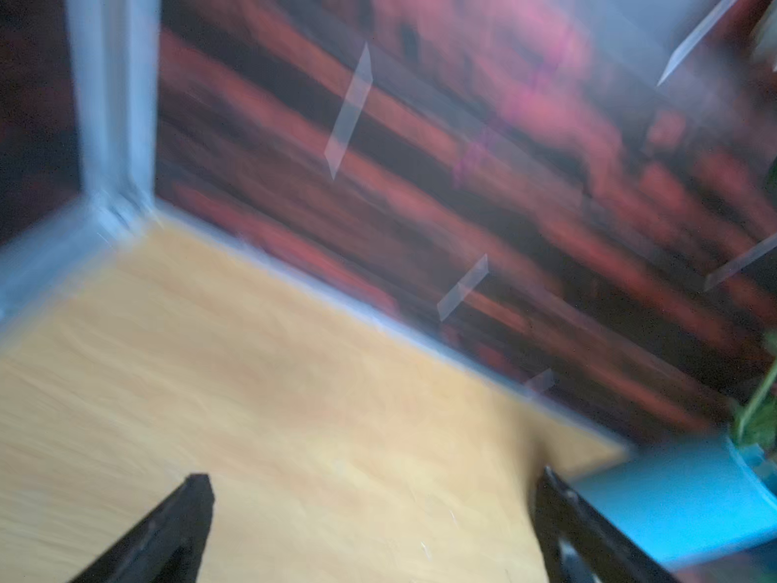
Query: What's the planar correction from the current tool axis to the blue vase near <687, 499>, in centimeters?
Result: Right 27.9 centimeters and down 18.5 centimeters.
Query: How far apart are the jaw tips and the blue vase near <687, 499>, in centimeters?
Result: 35.6 centimeters.
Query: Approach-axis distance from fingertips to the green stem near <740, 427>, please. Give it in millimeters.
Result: 147 millimeters.
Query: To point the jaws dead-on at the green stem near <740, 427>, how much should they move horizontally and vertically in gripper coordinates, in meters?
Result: Right 0.325 meters and down 0.133 meters.
